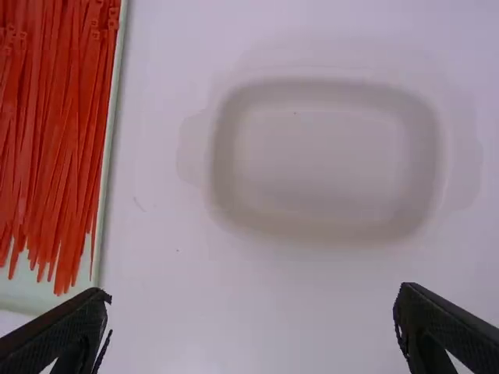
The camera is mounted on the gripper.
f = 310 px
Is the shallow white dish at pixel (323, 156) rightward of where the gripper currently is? yep
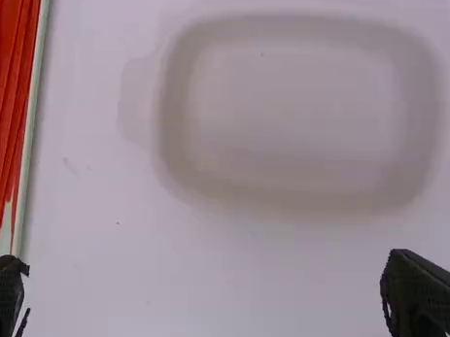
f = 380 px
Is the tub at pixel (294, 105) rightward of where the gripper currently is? yep
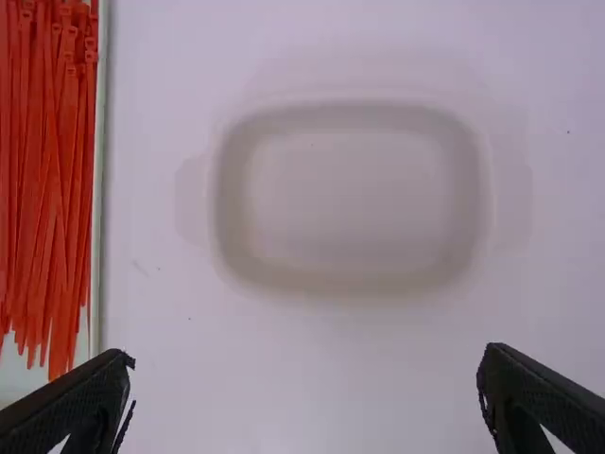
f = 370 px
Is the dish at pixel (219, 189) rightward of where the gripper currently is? nope
